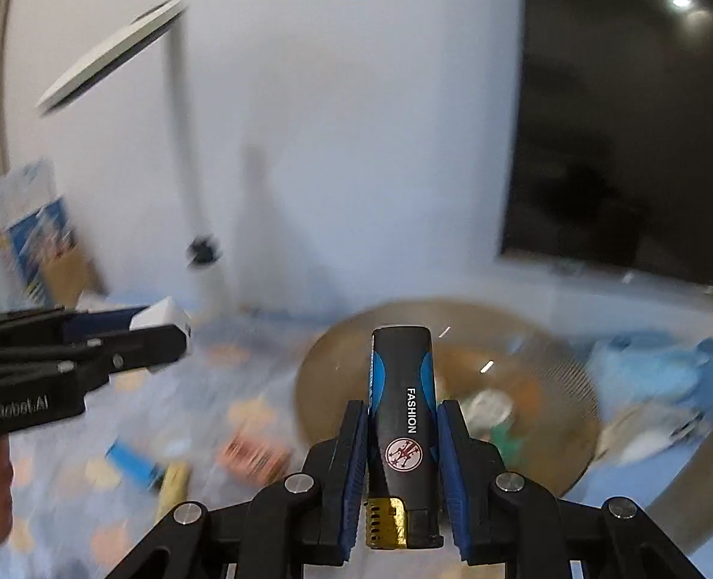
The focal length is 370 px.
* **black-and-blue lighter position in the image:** x=402, y=413
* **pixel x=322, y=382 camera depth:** 13 in
